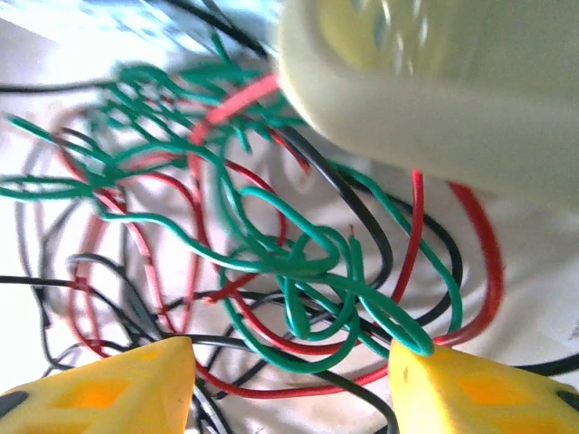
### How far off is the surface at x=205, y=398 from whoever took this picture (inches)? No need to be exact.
roughly 6 inches

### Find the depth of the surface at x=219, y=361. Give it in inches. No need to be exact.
roughly 6 inches

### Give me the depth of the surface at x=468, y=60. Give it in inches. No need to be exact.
roughly 4 inches

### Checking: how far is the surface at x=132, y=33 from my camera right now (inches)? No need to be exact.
roughly 6 inches

